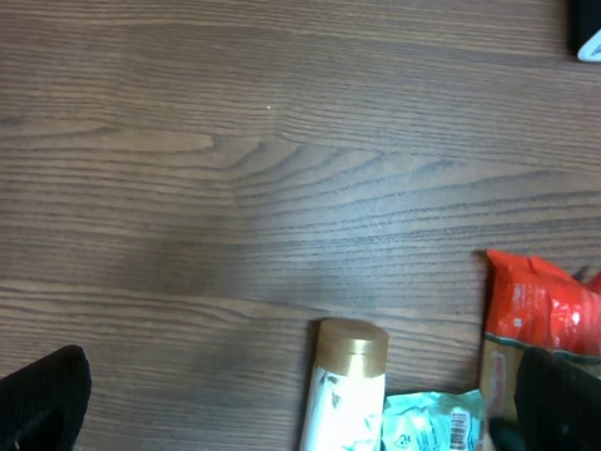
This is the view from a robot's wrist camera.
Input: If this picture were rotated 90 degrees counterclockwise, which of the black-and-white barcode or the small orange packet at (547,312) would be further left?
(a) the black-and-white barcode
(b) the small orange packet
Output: b
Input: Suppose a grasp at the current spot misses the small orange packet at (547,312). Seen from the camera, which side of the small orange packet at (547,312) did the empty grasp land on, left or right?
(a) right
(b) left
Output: b
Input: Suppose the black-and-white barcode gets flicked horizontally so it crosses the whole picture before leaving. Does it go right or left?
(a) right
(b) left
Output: b
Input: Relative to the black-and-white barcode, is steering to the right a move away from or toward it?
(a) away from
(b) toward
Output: b
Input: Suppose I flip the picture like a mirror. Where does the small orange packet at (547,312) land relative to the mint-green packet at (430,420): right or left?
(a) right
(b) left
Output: b
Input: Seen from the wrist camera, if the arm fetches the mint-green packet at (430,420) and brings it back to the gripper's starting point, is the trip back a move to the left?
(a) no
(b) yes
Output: b
